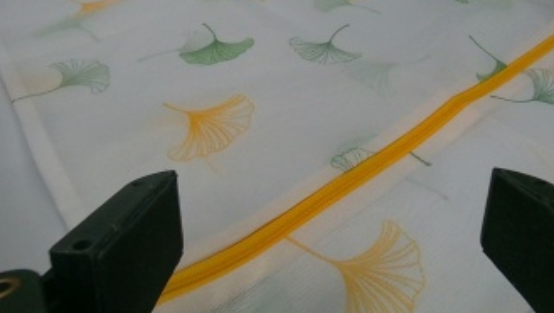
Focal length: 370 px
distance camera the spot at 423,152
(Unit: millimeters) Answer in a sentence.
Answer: In camera coordinates, the spot at 423,152 has a depth of 184 millimeters.
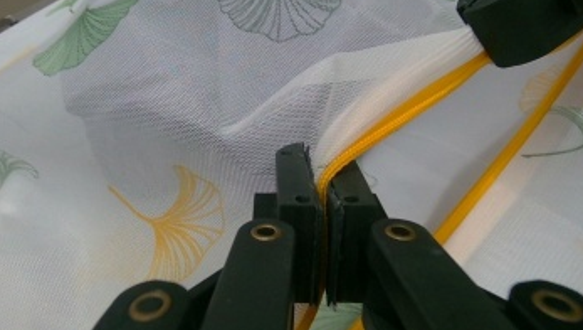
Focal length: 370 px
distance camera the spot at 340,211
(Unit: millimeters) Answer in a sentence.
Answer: In camera coordinates, the spot at 340,211 has a depth of 79 millimeters.
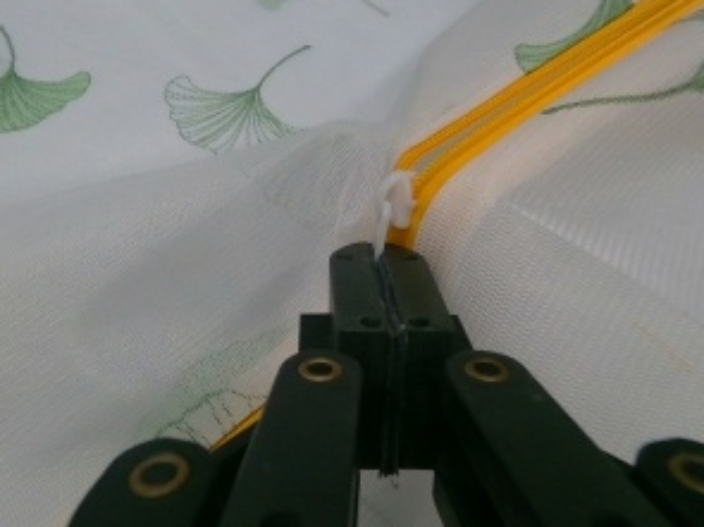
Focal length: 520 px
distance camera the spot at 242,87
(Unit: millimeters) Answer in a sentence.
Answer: In camera coordinates, the spot at 242,87 has a depth of 168 millimeters.
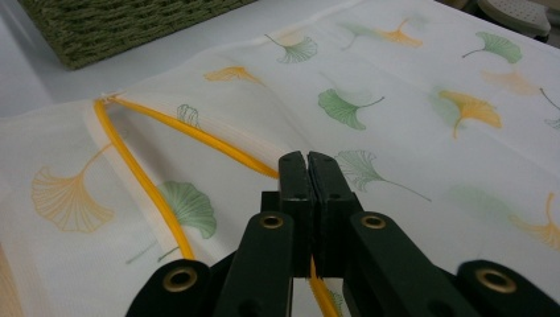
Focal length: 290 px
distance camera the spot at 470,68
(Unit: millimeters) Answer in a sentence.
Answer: In camera coordinates, the spot at 470,68 has a depth of 274 millimeters.
